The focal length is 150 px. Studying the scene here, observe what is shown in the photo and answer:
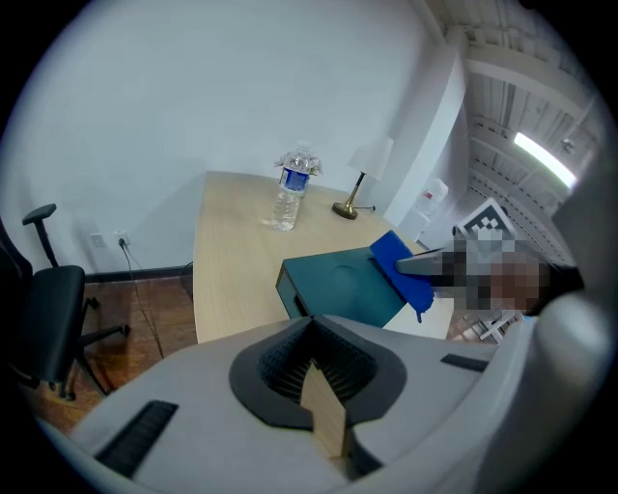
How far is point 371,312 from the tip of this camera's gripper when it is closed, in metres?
0.119

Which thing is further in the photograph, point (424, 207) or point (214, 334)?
point (424, 207)

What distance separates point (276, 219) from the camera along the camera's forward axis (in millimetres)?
378

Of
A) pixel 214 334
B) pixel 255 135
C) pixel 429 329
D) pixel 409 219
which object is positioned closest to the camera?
pixel 214 334

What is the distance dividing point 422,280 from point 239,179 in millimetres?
746

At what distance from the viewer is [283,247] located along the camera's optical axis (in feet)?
1.123

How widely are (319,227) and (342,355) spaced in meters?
0.440

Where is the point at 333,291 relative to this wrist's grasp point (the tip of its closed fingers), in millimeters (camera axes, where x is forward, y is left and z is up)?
(87, -25, -13)

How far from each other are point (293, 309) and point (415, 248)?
0.765 meters

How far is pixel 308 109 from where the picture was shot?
62.2 centimetres

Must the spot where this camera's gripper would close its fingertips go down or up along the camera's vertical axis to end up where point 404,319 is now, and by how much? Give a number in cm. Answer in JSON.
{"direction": "down", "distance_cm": 12.0}

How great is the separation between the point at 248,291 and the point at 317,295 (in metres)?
0.117

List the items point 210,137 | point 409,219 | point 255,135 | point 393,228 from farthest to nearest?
point 409,219 > point 393,228 > point 255,135 > point 210,137

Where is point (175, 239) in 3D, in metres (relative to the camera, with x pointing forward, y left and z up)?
(0.700, 0.819, 0.030)

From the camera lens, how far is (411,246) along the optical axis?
2.242 ft

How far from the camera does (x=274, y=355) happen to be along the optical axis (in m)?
0.057

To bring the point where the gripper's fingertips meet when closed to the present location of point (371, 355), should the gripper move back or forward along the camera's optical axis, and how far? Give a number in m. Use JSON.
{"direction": "back", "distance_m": 0.061}

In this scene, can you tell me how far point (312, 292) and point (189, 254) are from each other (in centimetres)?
103.0

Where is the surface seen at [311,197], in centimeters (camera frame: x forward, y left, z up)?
(72.7, -0.7, 24.4)

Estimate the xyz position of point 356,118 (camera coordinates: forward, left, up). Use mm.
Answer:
(760, -308, 838)

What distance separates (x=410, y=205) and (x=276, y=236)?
1.769m

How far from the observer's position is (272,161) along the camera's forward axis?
2.425 feet

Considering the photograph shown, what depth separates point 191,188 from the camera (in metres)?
0.598

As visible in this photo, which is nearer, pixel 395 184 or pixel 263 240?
pixel 263 240

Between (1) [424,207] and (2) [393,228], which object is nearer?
(2) [393,228]

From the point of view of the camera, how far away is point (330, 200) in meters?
0.813

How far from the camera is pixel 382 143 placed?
45.9cm
